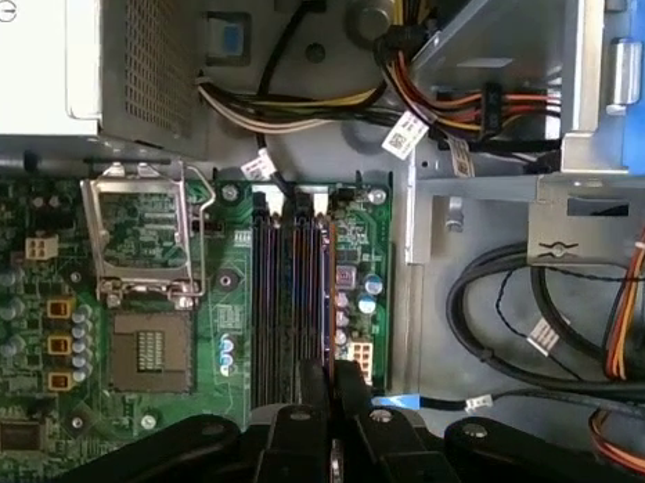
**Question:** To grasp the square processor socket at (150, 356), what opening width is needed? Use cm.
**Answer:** 4.0 cm

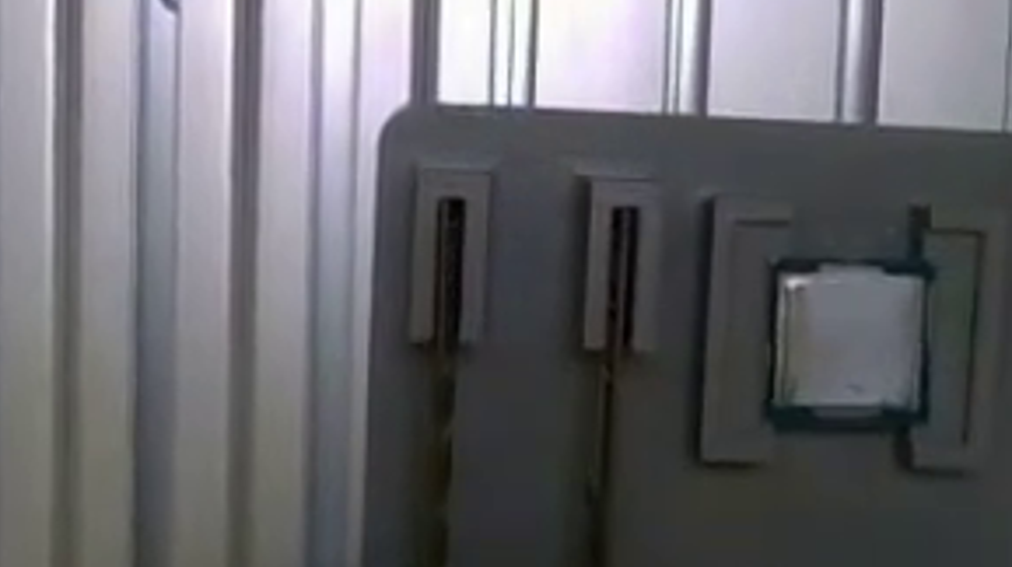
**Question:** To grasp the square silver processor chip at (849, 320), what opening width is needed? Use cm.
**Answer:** 3.2 cm

